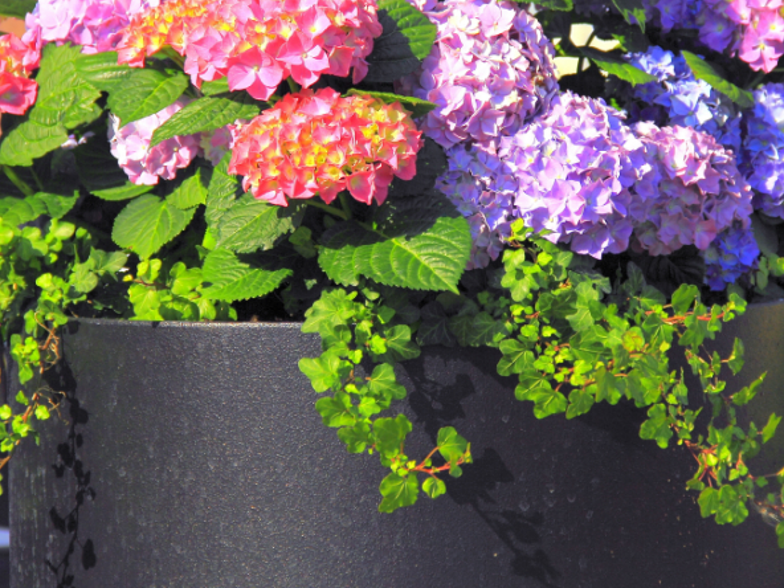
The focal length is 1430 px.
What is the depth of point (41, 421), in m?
1.244
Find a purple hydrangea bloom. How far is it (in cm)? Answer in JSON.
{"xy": [482, 69], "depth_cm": 119.6}
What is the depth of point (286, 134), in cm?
110.4
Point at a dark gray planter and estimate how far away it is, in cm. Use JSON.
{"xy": [307, 506], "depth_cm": 111.6}
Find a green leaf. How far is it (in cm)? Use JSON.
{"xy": [400, 245], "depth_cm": 115.1}
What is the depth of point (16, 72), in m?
1.365
